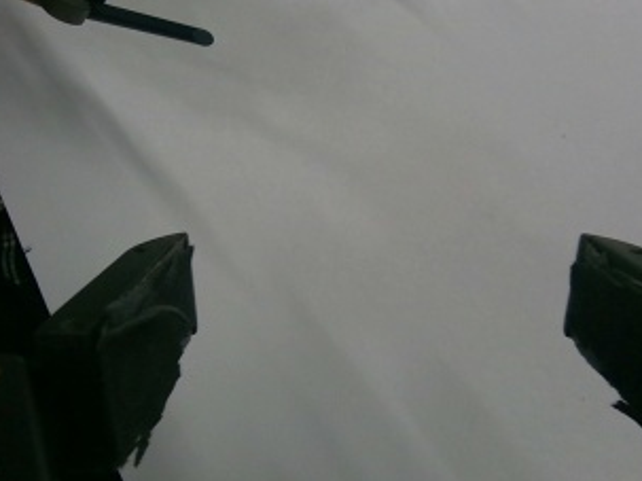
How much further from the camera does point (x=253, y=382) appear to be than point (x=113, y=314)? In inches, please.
4.7
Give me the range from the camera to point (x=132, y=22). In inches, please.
8.1
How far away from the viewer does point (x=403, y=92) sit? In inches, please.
10.1
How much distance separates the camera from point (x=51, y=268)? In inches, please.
8.3
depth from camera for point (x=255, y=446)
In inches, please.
7.0
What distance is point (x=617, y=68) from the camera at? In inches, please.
10.4
